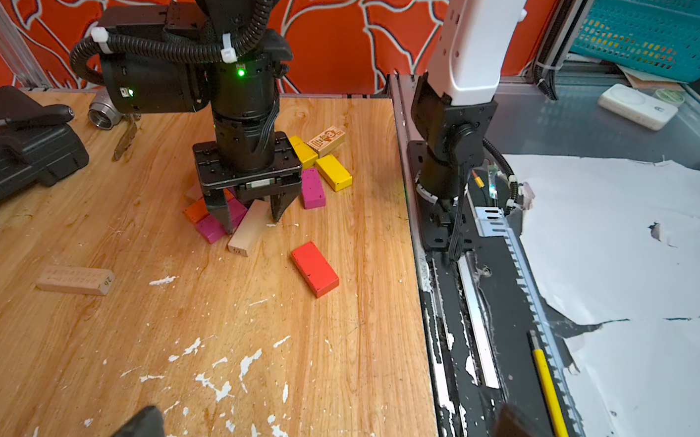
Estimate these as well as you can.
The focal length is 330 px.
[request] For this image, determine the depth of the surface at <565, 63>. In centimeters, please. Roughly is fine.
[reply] It's about 75 cm away.
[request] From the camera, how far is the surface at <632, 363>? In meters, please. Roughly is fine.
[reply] It's roughly 0.34 m from the lens.
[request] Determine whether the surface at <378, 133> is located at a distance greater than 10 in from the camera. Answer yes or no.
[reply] yes
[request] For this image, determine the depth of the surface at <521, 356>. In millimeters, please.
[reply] It's roughly 341 mm from the lens.
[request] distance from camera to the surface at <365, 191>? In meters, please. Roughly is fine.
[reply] That's 0.48 m.
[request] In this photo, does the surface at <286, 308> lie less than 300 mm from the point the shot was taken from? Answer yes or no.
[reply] no
